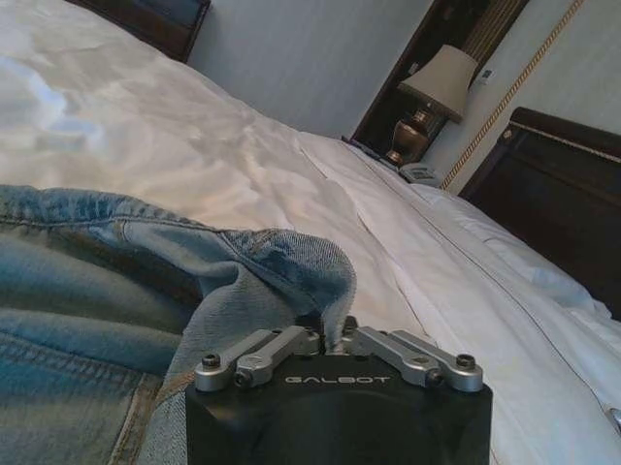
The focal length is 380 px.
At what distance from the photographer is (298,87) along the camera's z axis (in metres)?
3.372

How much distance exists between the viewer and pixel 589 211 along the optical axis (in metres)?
1.460

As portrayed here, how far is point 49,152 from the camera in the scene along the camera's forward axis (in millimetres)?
413

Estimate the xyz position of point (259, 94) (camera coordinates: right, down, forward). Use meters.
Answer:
(-0.408, -1.243, 3.332)

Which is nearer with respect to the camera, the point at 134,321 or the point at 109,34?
the point at 134,321

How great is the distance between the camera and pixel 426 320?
1.699 ft

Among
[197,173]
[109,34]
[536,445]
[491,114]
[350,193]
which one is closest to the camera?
[536,445]

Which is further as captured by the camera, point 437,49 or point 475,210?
point 437,49

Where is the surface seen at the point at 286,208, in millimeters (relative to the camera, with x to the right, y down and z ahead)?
(-30, -42, 599)

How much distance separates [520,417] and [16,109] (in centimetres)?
65.0

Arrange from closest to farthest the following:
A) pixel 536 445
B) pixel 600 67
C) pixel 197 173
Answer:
pixel 536 445 → pixel 197 173 → pixel 600 67

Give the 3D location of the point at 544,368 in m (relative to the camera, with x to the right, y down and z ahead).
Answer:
(0.297, 0.166, 0.468)

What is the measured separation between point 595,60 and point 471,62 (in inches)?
23.81

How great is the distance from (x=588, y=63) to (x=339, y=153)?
1.410 meters

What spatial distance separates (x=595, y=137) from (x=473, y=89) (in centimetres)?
100.3

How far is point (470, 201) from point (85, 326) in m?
2.039

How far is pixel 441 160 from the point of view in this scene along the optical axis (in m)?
2.383

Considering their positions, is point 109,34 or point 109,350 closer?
point 109,350

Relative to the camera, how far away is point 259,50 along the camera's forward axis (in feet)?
10.377

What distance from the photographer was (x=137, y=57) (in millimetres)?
1025

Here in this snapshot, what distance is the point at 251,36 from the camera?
3100 millimetres

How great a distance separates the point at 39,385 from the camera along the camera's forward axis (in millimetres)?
201

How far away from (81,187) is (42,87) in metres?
0.200
